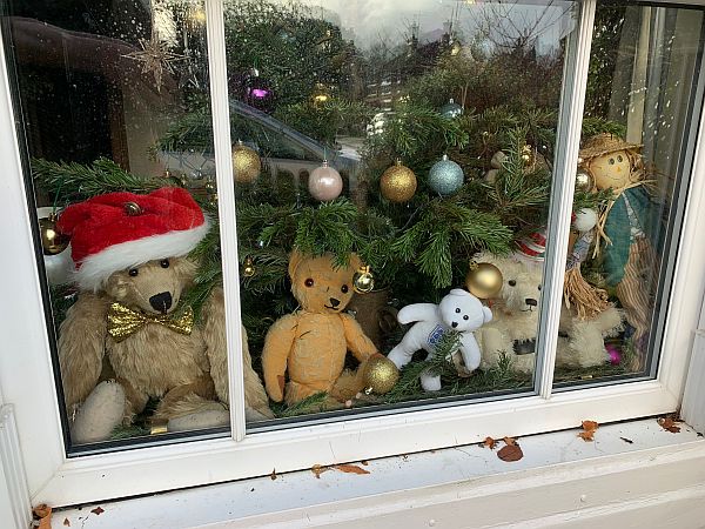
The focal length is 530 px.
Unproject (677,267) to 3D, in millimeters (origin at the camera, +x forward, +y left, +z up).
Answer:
(899, -552, -5)

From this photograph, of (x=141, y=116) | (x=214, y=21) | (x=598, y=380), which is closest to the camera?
(x=214, y=21)

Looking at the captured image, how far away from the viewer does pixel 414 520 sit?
78cm

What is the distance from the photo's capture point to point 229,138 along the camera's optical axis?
72cm

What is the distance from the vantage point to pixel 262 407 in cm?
85

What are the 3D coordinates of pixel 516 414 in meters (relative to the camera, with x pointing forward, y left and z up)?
(0.89, -0.28, -0.25)

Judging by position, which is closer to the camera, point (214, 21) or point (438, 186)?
point (214, 21)

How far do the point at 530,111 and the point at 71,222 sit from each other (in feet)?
2.49

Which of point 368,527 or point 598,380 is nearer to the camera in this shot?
point 368,527

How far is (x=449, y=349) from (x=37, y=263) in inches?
26.3

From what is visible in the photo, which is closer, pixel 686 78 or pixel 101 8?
pixel 101 8

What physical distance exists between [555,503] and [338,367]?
1.36 ft

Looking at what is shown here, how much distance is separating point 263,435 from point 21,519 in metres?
0.32

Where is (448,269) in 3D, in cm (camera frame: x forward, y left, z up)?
(94, -17, -1)

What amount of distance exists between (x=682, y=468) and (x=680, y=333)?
0.23m

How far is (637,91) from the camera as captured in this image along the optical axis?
93 cm

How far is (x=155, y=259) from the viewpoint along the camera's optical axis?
2.79 ft

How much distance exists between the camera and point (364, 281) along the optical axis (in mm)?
937

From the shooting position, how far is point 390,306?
1.01 meters

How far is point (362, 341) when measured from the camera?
0.99m

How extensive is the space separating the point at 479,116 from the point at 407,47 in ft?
0.58

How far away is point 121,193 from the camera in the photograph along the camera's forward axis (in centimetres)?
80

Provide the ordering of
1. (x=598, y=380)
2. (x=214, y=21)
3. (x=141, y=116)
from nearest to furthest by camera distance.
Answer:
(x=214, y=21) < (x=141, y=116) < (x=598, y=380)
